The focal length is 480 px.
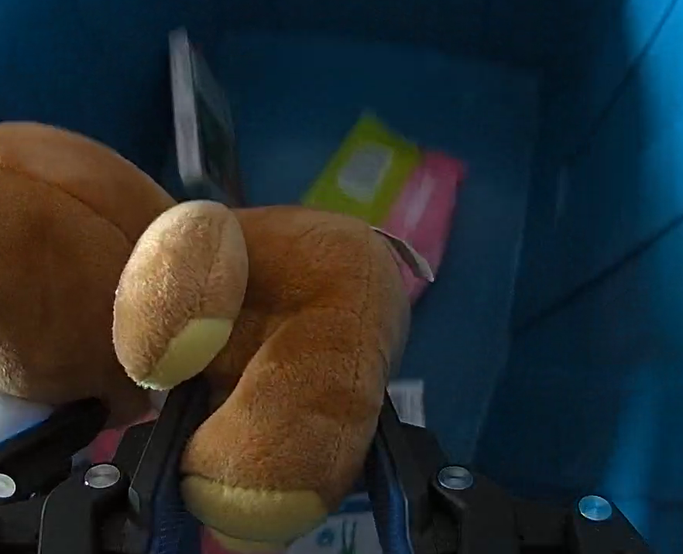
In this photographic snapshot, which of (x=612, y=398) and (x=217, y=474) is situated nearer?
(x=217, y=474)

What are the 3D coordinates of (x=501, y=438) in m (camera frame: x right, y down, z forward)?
(0.101, 0.100, 0.276)

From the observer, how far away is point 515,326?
1.042 feet

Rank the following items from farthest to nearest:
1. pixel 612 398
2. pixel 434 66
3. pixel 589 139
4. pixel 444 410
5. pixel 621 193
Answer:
1. pixel 434 66
2. pixel 444 410
3. pixel 589 139
4. pixel 621 193
5. pixel 612 398

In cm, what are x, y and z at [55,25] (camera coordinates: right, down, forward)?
(-18.2, -16.5, 23.9)

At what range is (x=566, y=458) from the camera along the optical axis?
0.188 m

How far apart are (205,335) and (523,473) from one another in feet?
0.687

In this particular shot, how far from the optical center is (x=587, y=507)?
0.230 ft

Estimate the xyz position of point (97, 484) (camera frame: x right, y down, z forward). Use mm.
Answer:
(-40, 36, 68)

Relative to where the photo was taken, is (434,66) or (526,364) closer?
(526,364)

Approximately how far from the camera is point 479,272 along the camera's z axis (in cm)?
34.3

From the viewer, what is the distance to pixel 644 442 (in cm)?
13.4

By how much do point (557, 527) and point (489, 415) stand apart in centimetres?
25.7

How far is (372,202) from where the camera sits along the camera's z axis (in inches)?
13.06

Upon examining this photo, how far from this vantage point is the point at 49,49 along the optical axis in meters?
0.243

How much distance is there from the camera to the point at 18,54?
22.1cm

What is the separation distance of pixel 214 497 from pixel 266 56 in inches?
16.11

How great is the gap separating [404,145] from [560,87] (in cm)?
13.2

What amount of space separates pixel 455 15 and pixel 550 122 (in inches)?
4.69

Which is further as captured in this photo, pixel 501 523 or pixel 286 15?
pixel 286 15

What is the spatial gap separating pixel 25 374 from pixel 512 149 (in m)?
0.366

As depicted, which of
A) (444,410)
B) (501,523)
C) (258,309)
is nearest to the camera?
(501,523)

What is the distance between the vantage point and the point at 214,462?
0.081m
